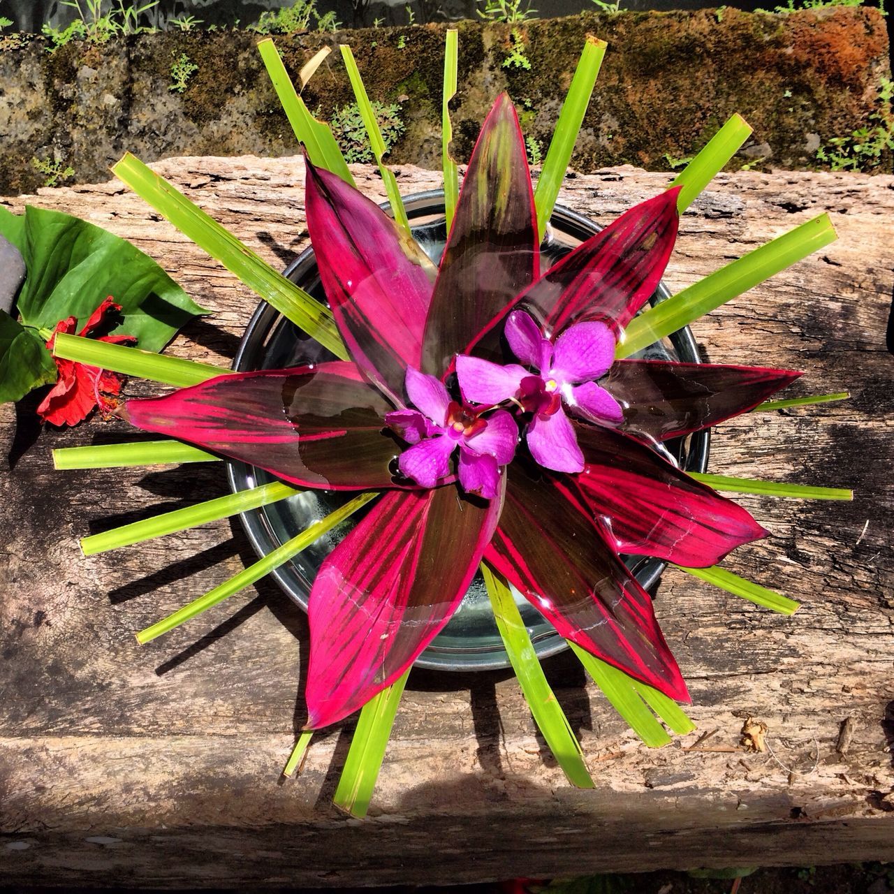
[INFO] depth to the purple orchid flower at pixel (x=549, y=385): 38.3 cm
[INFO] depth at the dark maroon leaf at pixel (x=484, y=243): 39.9 cm
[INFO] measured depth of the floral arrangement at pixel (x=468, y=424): 38.8 cm
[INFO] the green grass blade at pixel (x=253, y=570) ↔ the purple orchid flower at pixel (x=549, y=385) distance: 13.5 cm
